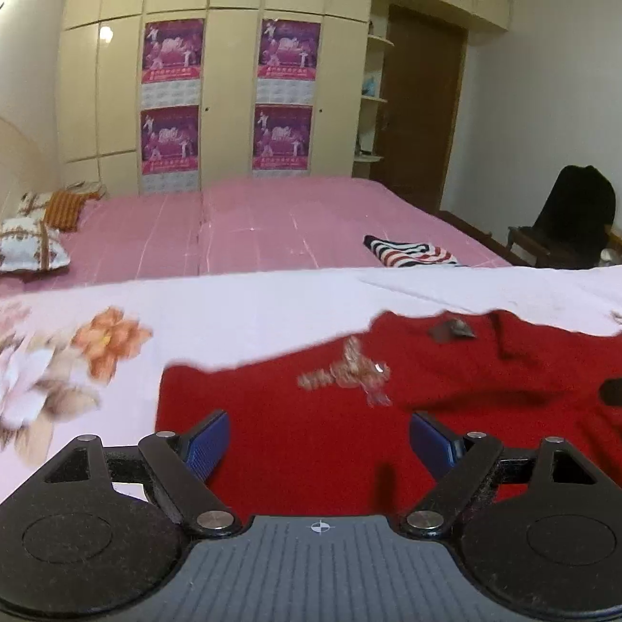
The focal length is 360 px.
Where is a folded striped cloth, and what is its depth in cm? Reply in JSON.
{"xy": [412, 251], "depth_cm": 101.8}
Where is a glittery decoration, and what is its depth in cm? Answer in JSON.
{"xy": [349, 373], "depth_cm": 24.2}
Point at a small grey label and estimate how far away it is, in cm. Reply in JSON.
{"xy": [452, 330], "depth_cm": 28.8}
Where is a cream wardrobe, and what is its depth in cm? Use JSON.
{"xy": [230, 96], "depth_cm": 185.9}
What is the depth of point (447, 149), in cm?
292.2
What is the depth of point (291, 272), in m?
0.373
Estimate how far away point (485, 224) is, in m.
2.868
